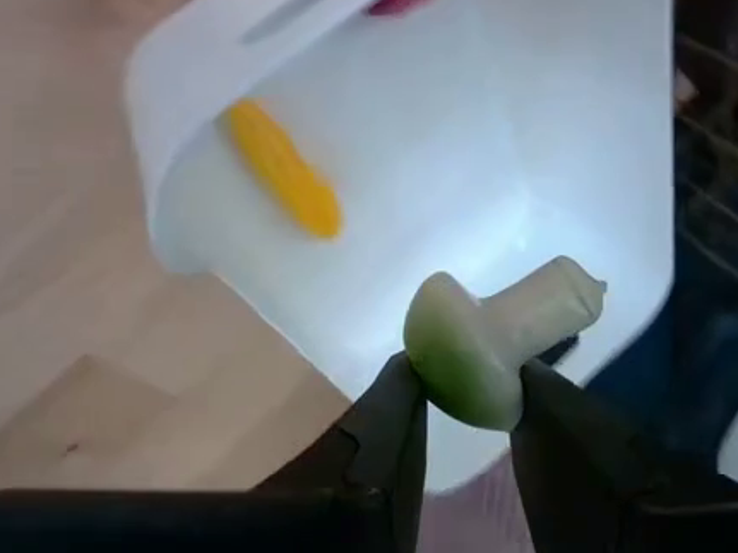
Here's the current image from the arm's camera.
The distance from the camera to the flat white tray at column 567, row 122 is 221 millimeters.
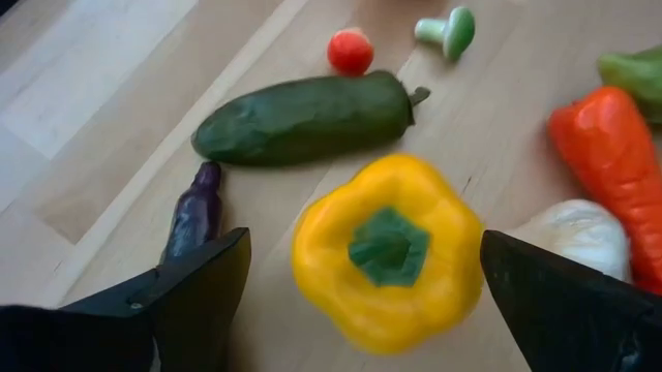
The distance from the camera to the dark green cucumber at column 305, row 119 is 174 millimeters.
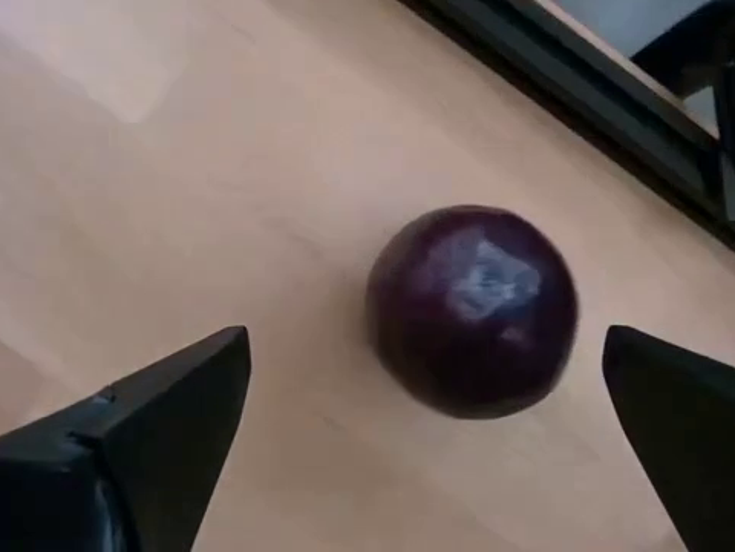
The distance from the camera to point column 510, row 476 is 188 millimeters.
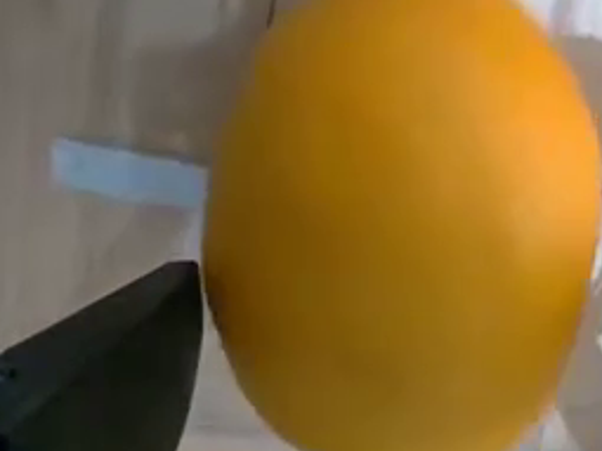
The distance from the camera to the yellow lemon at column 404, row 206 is 96 millimeters.
